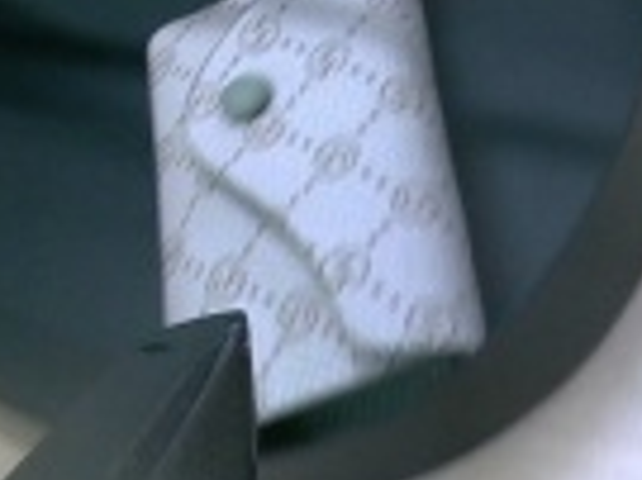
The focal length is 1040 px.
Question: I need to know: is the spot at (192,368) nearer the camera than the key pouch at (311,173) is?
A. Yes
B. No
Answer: A

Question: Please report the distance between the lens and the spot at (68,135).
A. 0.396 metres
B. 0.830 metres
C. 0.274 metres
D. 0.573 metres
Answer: C

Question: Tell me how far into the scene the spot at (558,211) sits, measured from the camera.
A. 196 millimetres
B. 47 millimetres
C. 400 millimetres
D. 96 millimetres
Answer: A

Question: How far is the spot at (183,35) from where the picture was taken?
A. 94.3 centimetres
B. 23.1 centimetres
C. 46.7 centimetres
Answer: B

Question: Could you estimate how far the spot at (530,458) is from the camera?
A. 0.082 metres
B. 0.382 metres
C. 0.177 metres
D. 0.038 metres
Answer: C

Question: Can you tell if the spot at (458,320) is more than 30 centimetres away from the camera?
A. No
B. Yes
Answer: A

